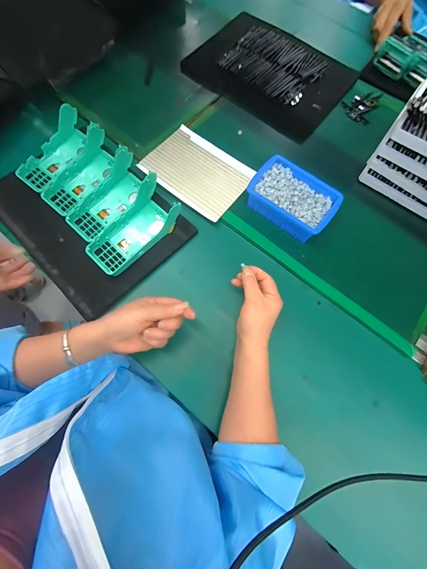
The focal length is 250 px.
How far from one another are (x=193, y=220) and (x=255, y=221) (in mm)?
127

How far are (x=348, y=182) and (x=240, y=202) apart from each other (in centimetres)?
23.6

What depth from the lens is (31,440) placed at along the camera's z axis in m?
0.19

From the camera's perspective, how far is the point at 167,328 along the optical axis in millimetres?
338

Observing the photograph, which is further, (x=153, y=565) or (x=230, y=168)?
(x=230, y=168)

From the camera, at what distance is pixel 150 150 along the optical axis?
0.51m

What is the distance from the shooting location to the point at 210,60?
57.8 cm

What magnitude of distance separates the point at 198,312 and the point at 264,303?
197mm

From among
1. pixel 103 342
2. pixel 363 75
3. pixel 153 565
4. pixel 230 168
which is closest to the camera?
pixel 153 565

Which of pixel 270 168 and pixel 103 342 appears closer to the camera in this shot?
pixel 103 342

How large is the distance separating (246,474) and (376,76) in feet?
2.98

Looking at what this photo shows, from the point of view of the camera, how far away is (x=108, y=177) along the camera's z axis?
48.3 centimetres

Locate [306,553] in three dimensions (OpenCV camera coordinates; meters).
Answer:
(0.311, 0.896, 0.841)

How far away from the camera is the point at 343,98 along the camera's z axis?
57.7cm

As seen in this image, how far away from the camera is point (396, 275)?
0.47 m

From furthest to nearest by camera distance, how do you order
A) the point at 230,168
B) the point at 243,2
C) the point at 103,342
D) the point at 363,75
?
the point at 243,2
the point at 363,75
the point at 230,168
the point at 103,342

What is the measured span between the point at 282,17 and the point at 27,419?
1974 mm

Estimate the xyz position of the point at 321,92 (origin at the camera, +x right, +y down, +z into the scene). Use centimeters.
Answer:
(24.3, -43.2, 56.8)

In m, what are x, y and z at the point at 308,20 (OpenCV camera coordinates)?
(0.514, -1.433, 1.369)

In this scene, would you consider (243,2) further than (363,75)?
Yes

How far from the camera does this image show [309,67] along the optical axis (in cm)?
57.3

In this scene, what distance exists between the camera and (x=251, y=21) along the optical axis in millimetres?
633

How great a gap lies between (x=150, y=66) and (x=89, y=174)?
12.99 inches
